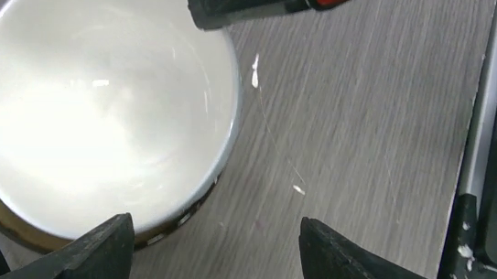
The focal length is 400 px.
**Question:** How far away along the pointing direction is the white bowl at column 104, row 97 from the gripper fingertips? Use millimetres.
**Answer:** 73

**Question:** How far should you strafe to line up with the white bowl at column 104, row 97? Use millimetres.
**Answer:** 54 left

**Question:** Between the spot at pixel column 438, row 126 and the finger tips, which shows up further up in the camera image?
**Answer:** the spot at pixel column 438, row 126

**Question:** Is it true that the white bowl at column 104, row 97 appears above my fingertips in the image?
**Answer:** yes

